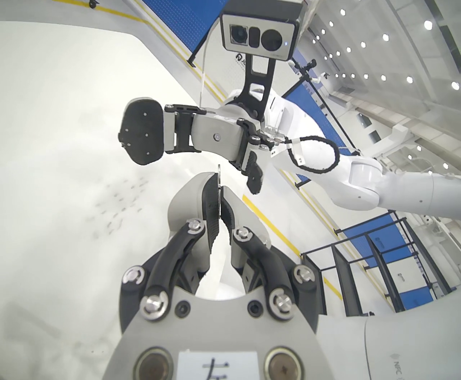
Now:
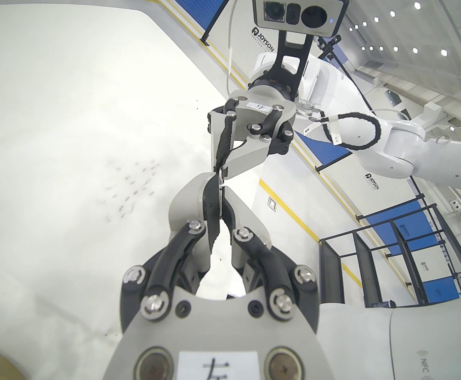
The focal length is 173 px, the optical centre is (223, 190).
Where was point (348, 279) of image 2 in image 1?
[329, 291]
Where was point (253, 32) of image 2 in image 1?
[237, 58]
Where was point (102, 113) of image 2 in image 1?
[93, 132]
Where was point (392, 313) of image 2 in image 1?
[366, 321]
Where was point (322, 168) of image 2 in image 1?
[302, 185]
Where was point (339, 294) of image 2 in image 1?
[321, 306]
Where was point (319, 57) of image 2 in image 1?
[295, 84]
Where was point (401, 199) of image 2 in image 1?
[375, 213]
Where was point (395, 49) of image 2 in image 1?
[365, 76]
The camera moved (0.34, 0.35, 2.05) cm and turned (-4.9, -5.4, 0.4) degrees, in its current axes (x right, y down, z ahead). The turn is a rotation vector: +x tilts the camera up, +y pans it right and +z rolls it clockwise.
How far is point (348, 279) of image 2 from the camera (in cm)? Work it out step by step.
In image 1: (329, 291)
Lens distortion: too large to triangulate
Depth by eye ≈ 248.8 cm
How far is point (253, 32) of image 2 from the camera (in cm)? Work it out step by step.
In image 1: (237, 58)
Lens distortion: too large to triangulate
Depth by eye ≈ 235.4 cm
